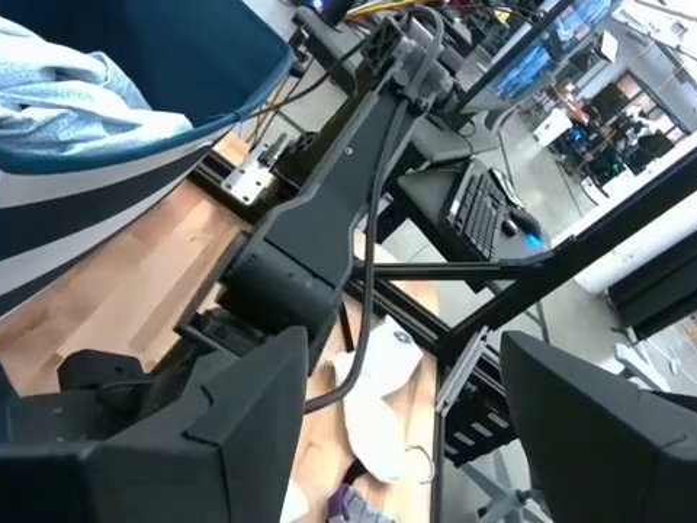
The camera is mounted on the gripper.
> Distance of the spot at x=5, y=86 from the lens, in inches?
13 in
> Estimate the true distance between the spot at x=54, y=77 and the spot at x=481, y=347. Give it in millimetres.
643 mm
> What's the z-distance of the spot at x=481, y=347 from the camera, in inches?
29 in
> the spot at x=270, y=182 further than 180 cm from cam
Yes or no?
no
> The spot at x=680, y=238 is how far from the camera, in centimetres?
390 cm
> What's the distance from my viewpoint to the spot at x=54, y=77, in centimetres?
39 cm
